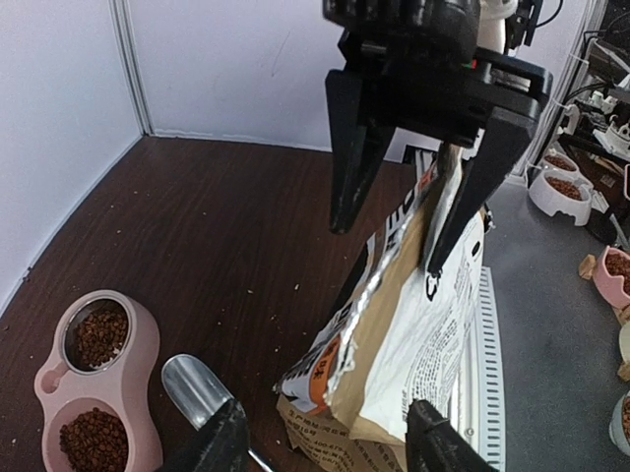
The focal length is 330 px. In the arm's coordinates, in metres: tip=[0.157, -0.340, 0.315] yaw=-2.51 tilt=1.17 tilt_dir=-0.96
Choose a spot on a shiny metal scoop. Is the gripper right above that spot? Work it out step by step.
Shiny metal scoop: at (193, 387)
Spot straight below the gripper: below the image
Offset right in the image ≈ -0.139 m
Offset up in the image ≈ 0.082 m
Image right, in the arm's axes = (cos(yaw), sin(yaw)) = (cos(-2.51), sin(-2.51)) = (-0.807, -0.590)
Image up, in the arm's axes = (-sin(yaw), cos(yaw)) = (0.590, -0.807)
Move = offset right × image right + offset up × image up = -0.139 × (-0.807, -0.590) + 0.082 × (0.590, -0.807) = (0.161, 0.016) m
Target = tip + move = (0.157, -0.340) + (0.161, 0.016) = (0.318, -0.324) m
Distance to move = √(0.161² + 0.016²) = 0.162 m
Lined up (within 0.02 m)? 0.162 ≥ 0.02, so no
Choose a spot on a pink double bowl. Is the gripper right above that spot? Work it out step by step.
Pink double bowl: at (69, 390)
Spot straight below the gripper: below the image
Offset right in the image ≈ -0.308 m
Offset up in the image ≈ 0.047 m
Image right, in the arm's axes = (cos(yaw), sin(yaw)) = (cos(-2.51), sin(-2.51)) = (-0.807, -0.590)
Image up, in the arm's axes = (-sin(yaw), cos(yaw)) = (0.590, -0.807)
Move = offset right × image right + offset up × image up = -0.308 × (-0.807, -0.590) + 0.047 × (0.590, -0.807) = (0.276, 0.144) m
Target = tip + move = (0.157, -0.340) + (0.276, 0.144) = (0.433, -0.196) m
Distance to move = √(0.276² + 0.144²) = 0.311 m
Lined up (within 0.02 m)? 0.311 ≥ 0.02, so no
